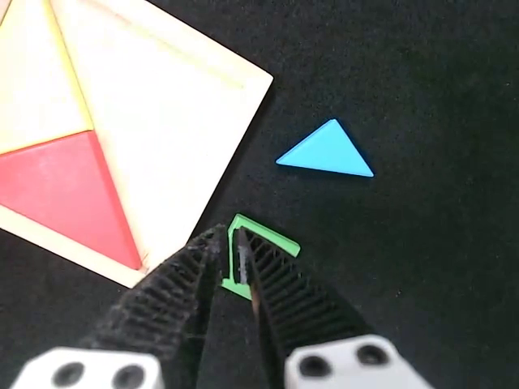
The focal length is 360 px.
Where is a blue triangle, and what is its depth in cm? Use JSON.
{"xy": [327, 150], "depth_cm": 17.2}
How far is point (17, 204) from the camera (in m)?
0.169
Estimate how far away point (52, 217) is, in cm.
17.2
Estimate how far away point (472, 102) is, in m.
0.183
